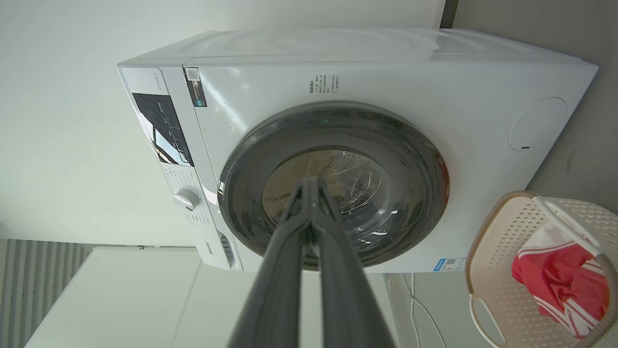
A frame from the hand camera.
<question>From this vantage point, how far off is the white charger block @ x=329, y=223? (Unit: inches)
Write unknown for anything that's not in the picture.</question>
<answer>unknown</answer>
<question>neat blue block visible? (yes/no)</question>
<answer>no</answer>
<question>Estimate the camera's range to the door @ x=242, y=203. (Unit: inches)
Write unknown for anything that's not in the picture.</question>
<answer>20.0 inches</answer>
